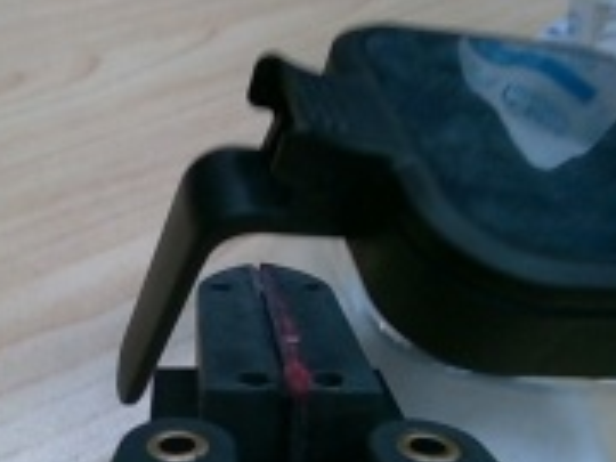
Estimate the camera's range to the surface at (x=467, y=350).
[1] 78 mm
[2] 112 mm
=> [2] 112 mm
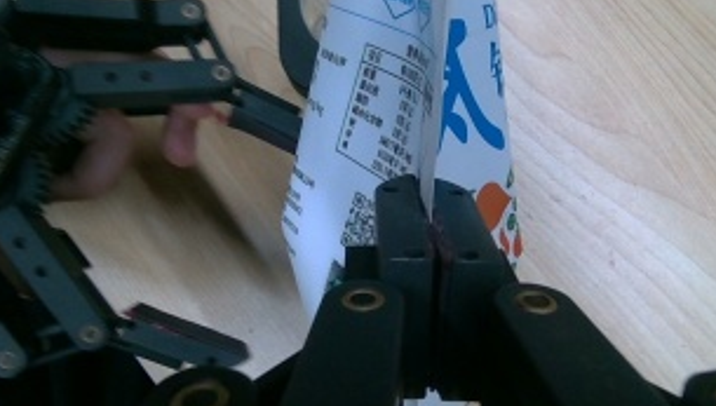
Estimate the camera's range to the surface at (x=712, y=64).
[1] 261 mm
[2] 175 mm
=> [1] 261 mm
